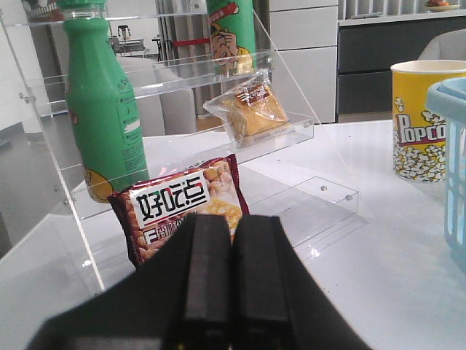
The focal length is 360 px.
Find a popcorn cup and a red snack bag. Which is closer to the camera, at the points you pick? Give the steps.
Popcorn cup: pixel (422, 119), depth ≈ 53.8 cm
Red snack bag: pixel (181, 204), depth ≈ 36.1 cm
Depths: 36.1 < 53.8
Answer: red snack bag
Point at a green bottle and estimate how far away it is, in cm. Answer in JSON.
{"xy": [101, 109], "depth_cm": 34.2}
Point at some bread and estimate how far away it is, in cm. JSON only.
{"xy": [250, 109], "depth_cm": 46.5}
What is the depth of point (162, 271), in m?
0.081
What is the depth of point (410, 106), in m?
0.543
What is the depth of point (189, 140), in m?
0.918
